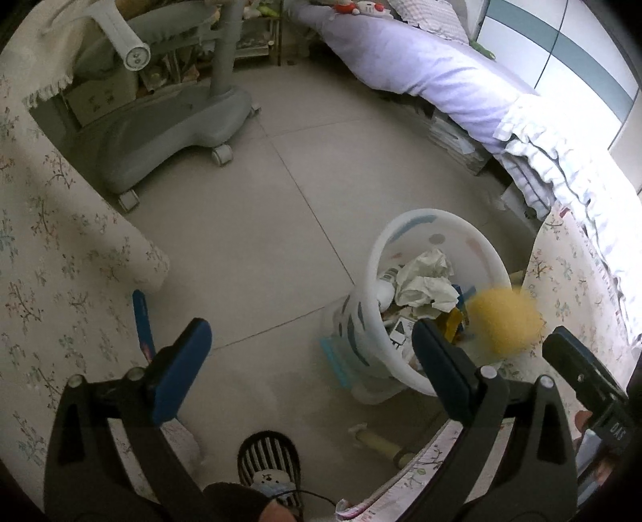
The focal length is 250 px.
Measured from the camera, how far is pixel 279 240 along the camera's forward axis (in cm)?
55.8

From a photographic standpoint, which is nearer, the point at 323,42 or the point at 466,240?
the point at 466,240

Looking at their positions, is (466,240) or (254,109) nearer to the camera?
(466,240)

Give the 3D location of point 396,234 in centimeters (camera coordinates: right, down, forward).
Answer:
(8.5, -1.8, 23.9)

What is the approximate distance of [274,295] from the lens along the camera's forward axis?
495mm

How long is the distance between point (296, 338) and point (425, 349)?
1.292ft

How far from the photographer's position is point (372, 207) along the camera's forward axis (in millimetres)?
634

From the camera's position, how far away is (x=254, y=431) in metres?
0.36

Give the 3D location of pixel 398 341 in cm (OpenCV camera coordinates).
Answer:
(8.0, 8.1, 20.6)

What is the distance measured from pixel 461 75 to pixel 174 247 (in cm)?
90.2

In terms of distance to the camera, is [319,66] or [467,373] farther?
[319,66]

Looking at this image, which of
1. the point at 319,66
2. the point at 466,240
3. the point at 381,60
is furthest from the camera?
the point at 319,66

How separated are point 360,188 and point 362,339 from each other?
0.51m

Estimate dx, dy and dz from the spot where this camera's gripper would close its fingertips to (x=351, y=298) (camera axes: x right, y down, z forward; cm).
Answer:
(4.6, 1.8, 14.8)

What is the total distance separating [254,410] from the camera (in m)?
0.38

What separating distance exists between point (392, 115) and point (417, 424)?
108.5 centimetres

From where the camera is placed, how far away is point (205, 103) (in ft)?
2.11

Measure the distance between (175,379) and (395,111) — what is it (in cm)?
116.7

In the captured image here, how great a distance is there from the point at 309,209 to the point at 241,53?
3.572 ft

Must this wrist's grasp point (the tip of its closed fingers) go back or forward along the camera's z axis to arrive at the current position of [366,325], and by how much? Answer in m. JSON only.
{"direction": "forward", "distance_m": 0.051}

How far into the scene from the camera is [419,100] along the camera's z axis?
867mm

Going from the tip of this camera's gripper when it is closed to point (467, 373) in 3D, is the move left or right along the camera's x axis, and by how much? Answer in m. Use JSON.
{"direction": "right", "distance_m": 0.053}

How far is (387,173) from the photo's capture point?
708mm

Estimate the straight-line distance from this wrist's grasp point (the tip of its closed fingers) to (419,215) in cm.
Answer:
16.3

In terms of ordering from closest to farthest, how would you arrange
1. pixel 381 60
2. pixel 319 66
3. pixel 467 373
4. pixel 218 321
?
pixel 467 373
pixel 218 321
pixel 381 60
pixel 319 66

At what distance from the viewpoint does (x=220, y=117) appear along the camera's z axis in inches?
24.89

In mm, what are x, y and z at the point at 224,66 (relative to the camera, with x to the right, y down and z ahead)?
(-274, -589, 580)
